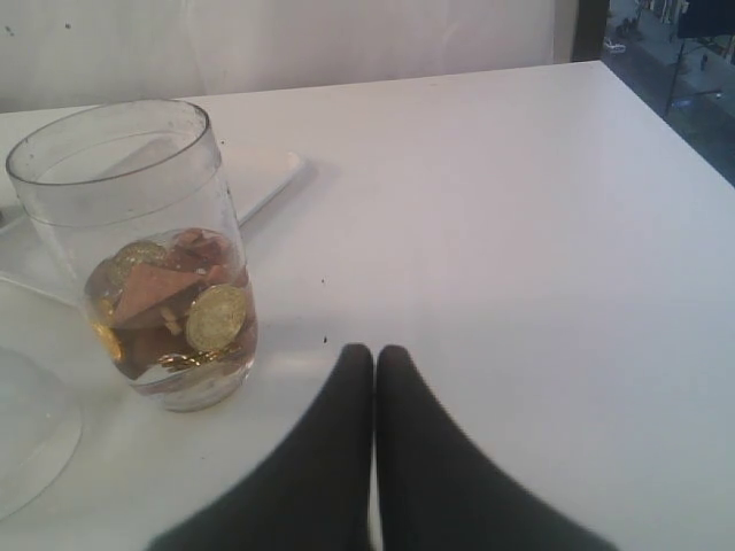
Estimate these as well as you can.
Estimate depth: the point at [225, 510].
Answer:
Estimated at 6.3 cm.
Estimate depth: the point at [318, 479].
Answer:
Estimated at 7.0 cm.
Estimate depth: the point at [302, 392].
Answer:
Estimated at 33.0 cm.
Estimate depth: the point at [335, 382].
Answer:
Estimated at 9.8 cm.
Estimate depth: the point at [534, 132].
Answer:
Estimated at 57.4 cm.
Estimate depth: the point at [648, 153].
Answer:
Estimated at 52.2 cm.
